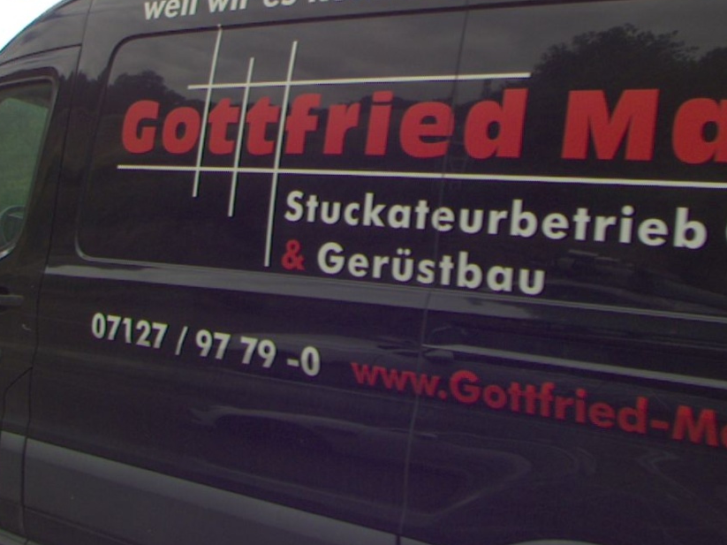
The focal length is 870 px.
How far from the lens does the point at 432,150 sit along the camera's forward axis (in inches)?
90.9

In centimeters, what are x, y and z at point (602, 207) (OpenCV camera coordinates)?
(56, -15, 207)

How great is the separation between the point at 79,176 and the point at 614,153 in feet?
5.86

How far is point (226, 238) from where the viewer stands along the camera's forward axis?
2.59 metres

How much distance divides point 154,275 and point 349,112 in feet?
2.61

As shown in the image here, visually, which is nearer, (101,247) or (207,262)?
(207,262)

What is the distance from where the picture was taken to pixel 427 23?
2.38 metres

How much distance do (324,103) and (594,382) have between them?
1.09 metres

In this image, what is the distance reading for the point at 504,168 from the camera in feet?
7.11

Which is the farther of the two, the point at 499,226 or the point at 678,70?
the point at 499,226

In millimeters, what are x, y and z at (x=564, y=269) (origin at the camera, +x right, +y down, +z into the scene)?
(473, -7, 2066)

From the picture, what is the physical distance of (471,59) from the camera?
2.29 metres

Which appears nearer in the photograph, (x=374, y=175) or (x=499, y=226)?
(x=499, y=226)

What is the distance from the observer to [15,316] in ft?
9.82

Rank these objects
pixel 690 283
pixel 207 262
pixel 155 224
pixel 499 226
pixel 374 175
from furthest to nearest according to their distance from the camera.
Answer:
pixel 155 224, pixel 207 262, pixel 374 175, pixel 499 226, pixel 690 283

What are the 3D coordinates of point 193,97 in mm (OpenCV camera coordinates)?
(-532, -527, 2708)

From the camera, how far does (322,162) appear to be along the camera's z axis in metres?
2.46

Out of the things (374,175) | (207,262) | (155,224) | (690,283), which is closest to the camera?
(690,283)

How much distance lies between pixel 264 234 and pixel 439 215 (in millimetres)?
560

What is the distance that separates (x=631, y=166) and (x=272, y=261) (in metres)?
1.02

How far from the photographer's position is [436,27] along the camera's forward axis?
2352 millimetres

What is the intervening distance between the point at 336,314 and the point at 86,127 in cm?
116

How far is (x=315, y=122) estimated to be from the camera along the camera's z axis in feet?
8.25
